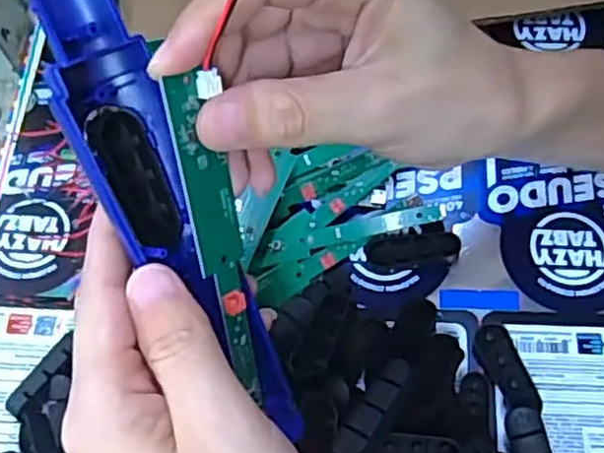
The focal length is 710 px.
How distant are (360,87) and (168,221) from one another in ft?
0.273

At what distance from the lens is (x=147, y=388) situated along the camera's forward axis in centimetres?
22.0

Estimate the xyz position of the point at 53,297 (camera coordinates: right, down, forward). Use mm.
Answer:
(-130, 37, 382)

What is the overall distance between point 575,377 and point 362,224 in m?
0.130

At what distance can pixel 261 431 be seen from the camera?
0.205 meters

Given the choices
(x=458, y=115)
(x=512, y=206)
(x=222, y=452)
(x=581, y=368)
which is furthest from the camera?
(x=512, y=206)

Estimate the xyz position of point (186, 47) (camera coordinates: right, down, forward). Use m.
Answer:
(-0.034, -0.053, 0.213)

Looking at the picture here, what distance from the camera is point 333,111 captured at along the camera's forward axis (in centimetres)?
22.8

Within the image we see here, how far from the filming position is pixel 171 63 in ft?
0.703

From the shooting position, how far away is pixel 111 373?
21.6 cm

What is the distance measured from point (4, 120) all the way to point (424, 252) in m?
0.264

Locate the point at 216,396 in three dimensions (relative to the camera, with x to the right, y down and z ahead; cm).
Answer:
(-2.4, 4.9, 20.6)

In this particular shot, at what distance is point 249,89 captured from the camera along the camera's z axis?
228mm

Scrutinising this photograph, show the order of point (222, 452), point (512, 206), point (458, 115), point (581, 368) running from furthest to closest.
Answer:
point (512, 206) > point (581, 368) > point (458, 115) > point (222, 452)

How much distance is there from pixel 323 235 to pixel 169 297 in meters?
0.153

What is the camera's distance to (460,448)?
0.308m

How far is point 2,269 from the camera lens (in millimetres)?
389

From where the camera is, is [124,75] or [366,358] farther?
[366,358]

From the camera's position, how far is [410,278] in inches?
14.48

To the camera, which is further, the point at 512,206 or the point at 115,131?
the point at 512,206

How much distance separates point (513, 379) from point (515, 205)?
0.095m

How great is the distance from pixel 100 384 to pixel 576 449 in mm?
227
